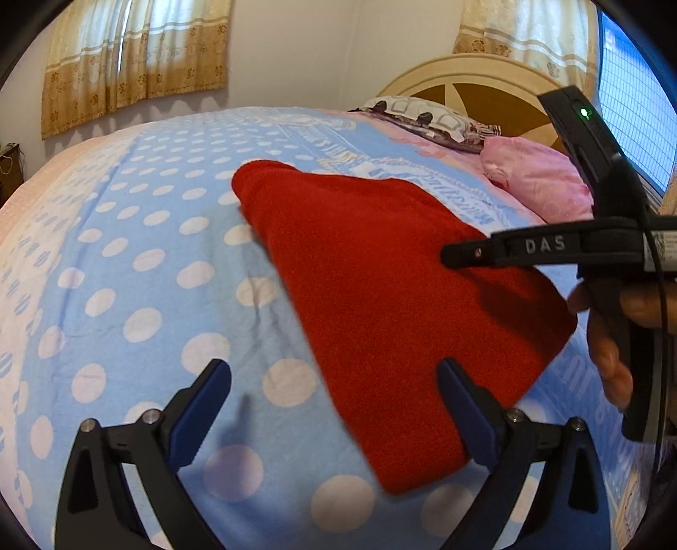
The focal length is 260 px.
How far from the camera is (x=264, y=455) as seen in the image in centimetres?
10.5

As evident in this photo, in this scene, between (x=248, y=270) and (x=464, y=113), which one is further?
(x=464, y=113)

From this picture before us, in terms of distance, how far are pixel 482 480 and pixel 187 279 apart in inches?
9.63

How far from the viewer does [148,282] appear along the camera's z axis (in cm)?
16.9

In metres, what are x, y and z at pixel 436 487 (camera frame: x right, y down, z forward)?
(0.056, 0.105, 0.099)

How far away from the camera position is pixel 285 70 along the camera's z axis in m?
1.406

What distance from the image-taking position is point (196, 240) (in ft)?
0.692

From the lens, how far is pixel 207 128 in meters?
0.526

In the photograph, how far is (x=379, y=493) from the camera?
0.319 ft

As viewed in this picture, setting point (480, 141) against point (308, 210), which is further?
point (480, 141)

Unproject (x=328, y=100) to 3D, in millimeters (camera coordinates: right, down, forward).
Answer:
(-19, -1550, 1721)

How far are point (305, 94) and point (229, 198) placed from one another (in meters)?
1.975

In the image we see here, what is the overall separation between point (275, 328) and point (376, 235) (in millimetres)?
91

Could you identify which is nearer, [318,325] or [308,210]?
[318,325]

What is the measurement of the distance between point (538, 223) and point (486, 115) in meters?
0.803

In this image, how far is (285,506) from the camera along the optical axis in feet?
0.287

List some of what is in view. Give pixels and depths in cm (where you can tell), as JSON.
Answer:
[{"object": "red knitted garment", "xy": [389, 288], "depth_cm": 14.2}, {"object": "cream headboard", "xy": [473, 80]}, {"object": "patterned pillow", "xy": [427, 118], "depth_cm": 80.0}, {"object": "blue polka-dot bed cover", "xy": [140, 296], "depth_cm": 15.9}, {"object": "pink pillow", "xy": [541, 178]}]

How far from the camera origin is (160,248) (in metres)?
0.197
